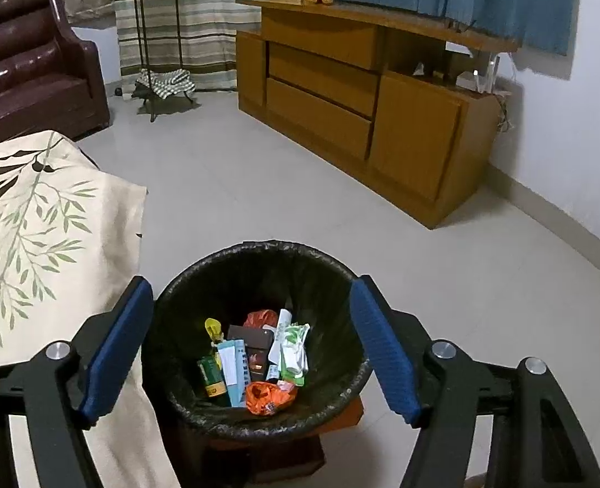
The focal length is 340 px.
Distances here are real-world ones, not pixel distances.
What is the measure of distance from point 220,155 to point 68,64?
1.195 meters

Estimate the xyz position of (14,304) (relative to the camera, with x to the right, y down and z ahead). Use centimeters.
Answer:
(-21.9, 5.8, 19.8)

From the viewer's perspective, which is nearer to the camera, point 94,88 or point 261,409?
point 261,409

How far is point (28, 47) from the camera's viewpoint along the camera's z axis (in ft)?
4.605

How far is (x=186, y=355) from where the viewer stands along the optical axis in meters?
0.380

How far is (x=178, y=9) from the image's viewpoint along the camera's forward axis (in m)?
1.650

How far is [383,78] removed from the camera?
1.065 metres

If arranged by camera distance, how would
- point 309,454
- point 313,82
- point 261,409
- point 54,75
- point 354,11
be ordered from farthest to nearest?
point 54,75
point 313,82
point 354,11
point 309,454
point 261,409

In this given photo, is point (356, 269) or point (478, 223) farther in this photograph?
point (478, 223)

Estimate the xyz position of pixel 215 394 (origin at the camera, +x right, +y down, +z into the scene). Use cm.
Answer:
(-9.4, 18.3, 37.4)

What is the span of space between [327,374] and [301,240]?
0.830 meters

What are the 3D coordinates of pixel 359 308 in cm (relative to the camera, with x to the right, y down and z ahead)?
(1.9, 2.1, 10.8)

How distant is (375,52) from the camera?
102.0 cm

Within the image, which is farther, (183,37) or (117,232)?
(183,37)

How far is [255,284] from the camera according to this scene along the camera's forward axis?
0.453 meters

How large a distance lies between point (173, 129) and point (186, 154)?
1.060ft

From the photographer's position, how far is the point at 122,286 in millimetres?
264

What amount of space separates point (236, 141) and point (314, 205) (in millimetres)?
627

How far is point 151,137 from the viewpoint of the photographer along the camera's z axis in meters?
1.663

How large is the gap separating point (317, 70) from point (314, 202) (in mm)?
553

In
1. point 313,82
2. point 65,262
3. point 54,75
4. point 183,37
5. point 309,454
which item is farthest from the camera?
point 183,37

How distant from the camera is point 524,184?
132.9cm

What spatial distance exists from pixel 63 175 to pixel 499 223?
148.9 centimetres
